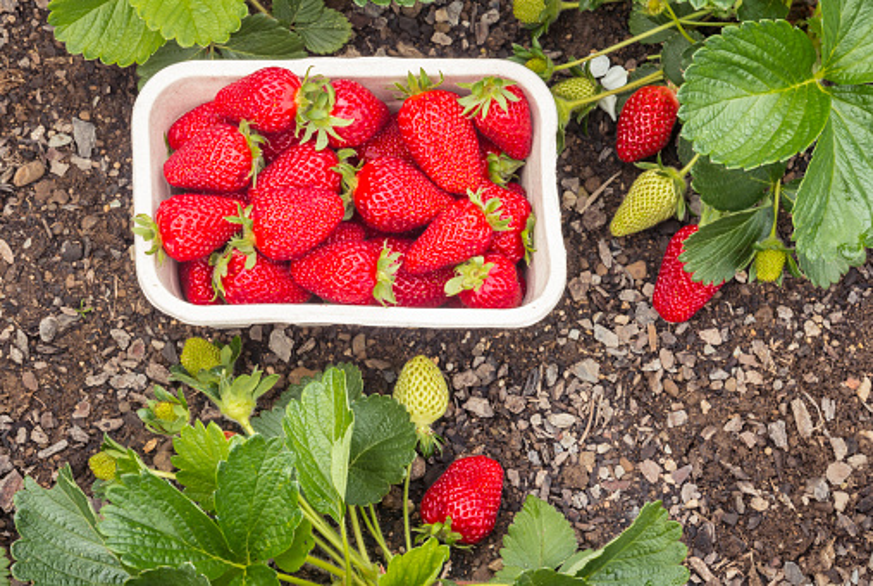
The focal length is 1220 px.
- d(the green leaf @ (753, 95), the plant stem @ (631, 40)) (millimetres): 126
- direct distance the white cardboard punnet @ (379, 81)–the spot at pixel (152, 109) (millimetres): 98
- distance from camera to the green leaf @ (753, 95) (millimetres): 475
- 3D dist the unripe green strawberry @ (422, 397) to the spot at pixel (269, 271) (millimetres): 93
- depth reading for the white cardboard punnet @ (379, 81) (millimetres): 532
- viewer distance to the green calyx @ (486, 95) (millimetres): 516
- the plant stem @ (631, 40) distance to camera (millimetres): 589
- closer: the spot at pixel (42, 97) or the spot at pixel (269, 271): spot at pixel (269, 271)
